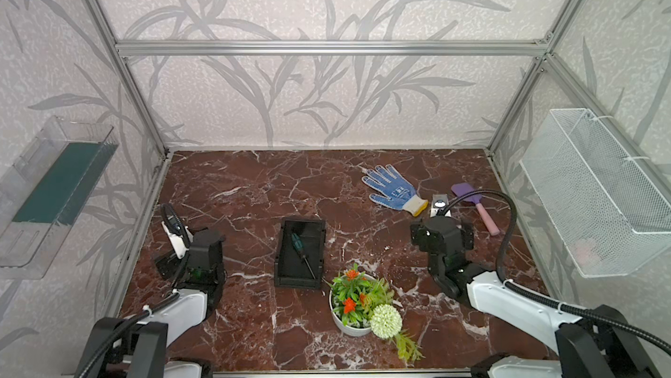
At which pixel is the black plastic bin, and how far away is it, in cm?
(299, 260), 96.0 cm
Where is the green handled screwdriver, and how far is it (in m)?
(295, 239), 0.978 m
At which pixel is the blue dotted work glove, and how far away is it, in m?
(397, 194), 1.107 m
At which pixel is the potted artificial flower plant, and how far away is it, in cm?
(363, 303), 70.1 cm
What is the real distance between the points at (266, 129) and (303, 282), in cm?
55.6
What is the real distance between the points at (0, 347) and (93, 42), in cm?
71.6
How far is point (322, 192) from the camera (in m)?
1.120
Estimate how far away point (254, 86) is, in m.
1.085
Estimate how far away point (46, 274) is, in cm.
58.8
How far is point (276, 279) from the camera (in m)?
0.886
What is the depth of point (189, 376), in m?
0.615
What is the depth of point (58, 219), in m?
0.608
